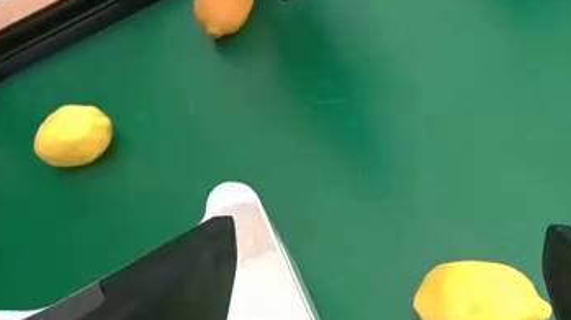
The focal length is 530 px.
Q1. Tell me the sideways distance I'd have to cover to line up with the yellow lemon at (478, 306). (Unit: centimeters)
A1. That's 5.7 cm right.

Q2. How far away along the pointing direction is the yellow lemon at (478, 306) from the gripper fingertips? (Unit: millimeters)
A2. About 130 mm.

